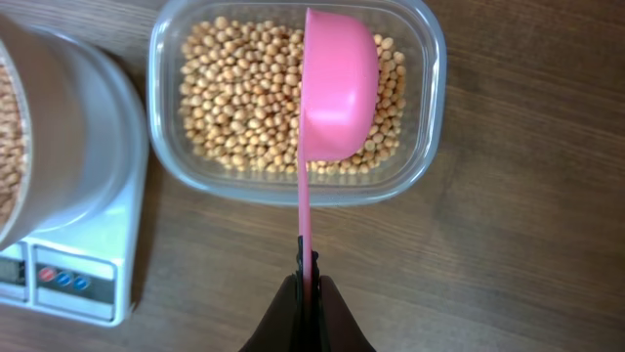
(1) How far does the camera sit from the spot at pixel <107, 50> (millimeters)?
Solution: ~244 millimeters
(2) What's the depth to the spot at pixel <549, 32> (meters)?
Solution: ~0.227 meters
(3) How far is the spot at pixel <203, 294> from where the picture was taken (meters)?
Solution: ~0.265 meters
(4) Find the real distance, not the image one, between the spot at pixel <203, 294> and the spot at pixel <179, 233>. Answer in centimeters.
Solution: ~5.6 centimeters
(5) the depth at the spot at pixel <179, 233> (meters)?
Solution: ~0.259 meters
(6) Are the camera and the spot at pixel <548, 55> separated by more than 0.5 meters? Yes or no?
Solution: no
